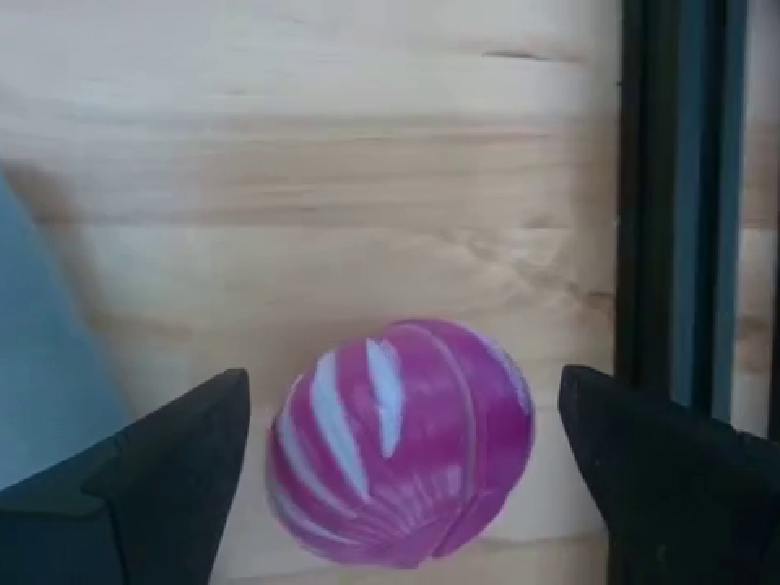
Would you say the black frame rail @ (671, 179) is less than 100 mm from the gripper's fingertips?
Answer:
Yes
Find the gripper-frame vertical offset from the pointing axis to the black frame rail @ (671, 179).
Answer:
38 mm up
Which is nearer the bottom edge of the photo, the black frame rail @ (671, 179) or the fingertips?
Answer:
The fingertips
